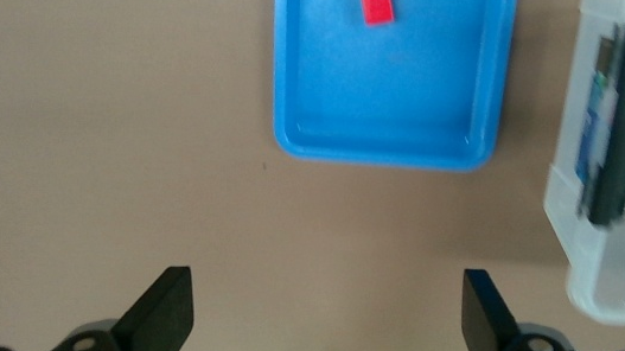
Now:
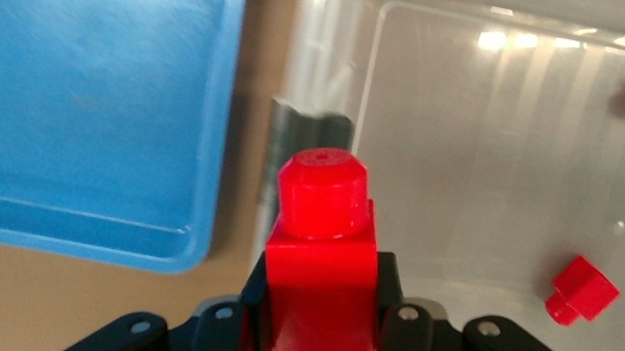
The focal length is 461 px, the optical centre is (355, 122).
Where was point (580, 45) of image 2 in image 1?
out of view
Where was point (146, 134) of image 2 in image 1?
[437, 75]
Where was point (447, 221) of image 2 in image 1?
out of view
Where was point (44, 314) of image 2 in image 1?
[365, 213]
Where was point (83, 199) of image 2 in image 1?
[393, 127]
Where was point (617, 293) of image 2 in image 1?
out of view
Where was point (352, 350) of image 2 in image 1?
moved
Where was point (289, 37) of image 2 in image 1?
out of view
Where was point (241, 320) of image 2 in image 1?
on the gripper
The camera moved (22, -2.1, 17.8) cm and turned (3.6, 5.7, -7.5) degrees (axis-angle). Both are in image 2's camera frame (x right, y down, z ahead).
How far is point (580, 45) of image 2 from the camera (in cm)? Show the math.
In image 1: out of view, so can't triangulate
Depth by eye ~ 36.8 cm
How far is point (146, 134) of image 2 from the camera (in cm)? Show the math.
In image 1: (437, 75)
Lens distortion: small
Corrected for the turn = (437, 75) rotated by (-3.6, -5.7, 7.5) degrees = (394, 112)
Shift in x = 394 - 146 = 248 px
Pixels from centre = 394 - 355 = 39 px
Depth = (focal length * move right - pixels from centre * move ahead) / shift = (461 * 22 - 39 * 17.8) / 248 = (10142 - 694.2) / 248 = 9447.8 / 248 = 38.1 cm
